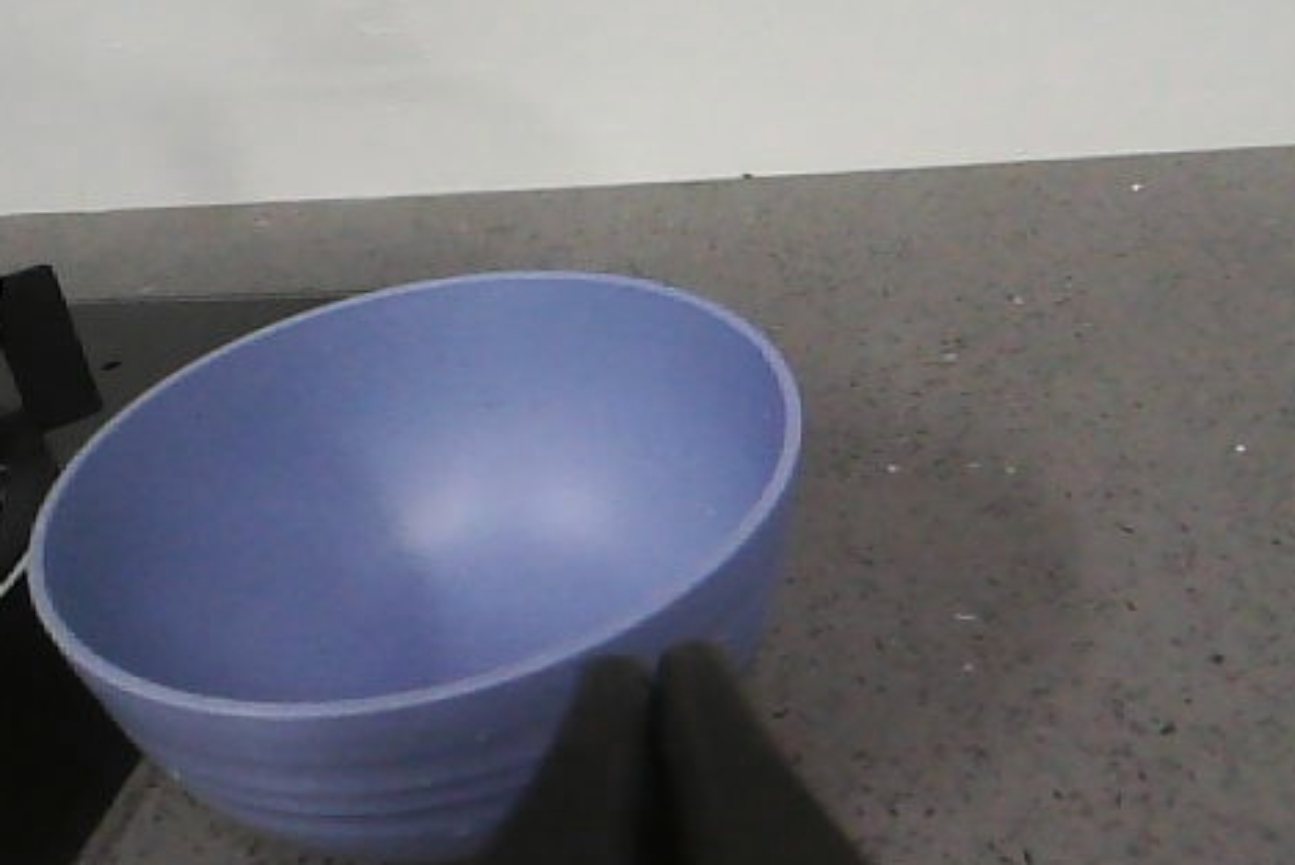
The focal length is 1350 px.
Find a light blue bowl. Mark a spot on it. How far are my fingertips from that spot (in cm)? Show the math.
Where the fingertips would meet: pixel (670, 750), depth ≈ 11.7 cm
Light blue bowl: pixel (335, 565), depth ≈ 31.9 cm
Forward = object depth − fingertip depth = 31.9 − 11.7 = 20.2 cm
Right of the fingertips ≈ -7.8 cm
Down from the fingertips ≈ 1.1 cm
Distance = √(forward² + right² + down²) = √(20.2² + (-7.8)² + 1.1²) = 21.7 cm
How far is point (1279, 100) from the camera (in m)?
0.519
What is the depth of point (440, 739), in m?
0.205
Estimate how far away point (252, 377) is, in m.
0.314
